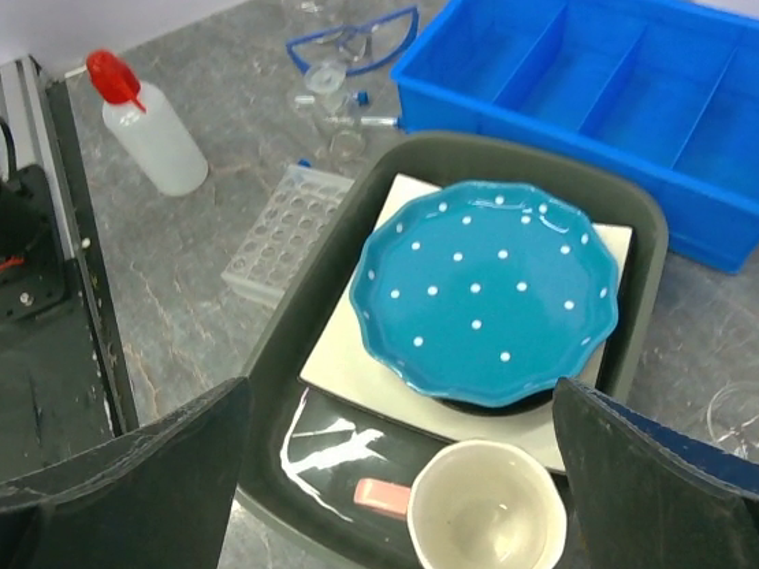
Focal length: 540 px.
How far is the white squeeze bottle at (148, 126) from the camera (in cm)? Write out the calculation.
True size ≈ 14.9 cm
Edge pixels: (91, 55), (196, 186)
Size in the image = √((196 - 91)² + (186 - 55)²) = 168 px
Depth = focal length × true size / size in the image = 540 × 14.9 / 168 = 47.9 cm
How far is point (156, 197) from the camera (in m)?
0.564
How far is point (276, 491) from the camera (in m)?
0.399
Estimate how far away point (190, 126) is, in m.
0.604
